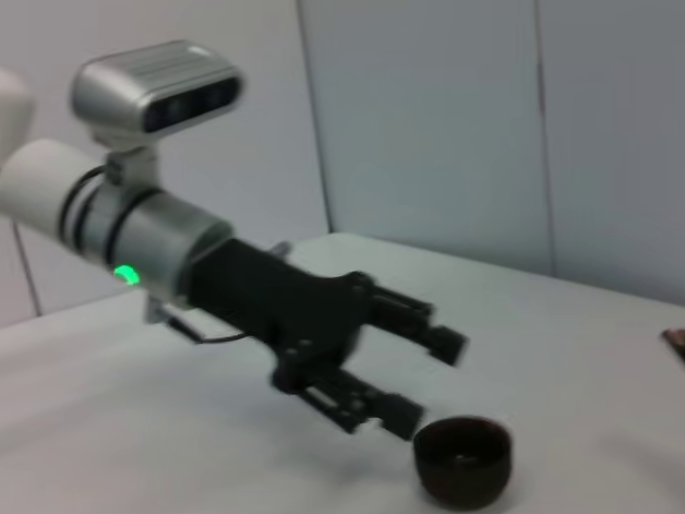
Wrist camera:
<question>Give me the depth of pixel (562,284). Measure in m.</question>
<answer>0.623 meters</answer>
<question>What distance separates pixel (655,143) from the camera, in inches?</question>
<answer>21.3 inches</answer>
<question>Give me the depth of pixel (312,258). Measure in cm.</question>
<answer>86.6 centimeters</answer>
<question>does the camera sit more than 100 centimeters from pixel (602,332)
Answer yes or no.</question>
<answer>No</answer>
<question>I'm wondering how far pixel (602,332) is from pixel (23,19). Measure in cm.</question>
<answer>68.0 centimeters</answer>
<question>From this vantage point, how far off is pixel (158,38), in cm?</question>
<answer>82.1 centimeters</answer>
